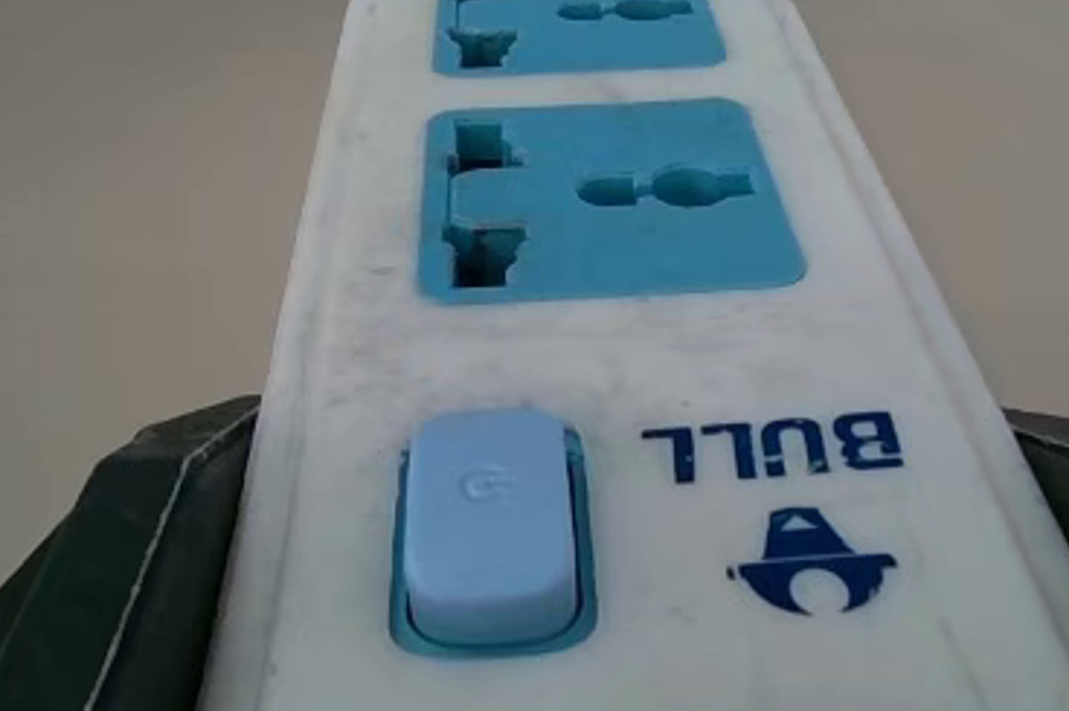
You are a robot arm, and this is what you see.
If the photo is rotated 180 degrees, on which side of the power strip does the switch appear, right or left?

right

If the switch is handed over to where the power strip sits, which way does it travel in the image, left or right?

right

